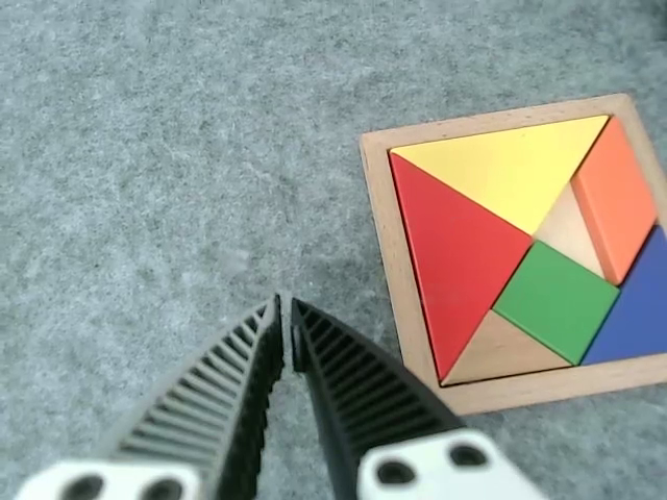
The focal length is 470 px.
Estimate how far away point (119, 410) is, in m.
0.17
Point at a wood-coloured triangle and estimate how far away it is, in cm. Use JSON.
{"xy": [564, 231], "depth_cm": 18.6}
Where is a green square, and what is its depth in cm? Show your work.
Position in the image: (554, 299)
Opposite edges: (534, 338), (579, 266)
Size in the image = sqrt((579 - 534)^2 + (338 - 266)^2) = 85 px
Physical size: about 3.4 cm
Distance = focal length * physical size / size in the image = 470 * 3.4 / 85 = 18.8 cm
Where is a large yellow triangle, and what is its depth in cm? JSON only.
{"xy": [515, 171], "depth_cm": 19.4}
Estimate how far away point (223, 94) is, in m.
0.21
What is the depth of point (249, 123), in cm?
20.4
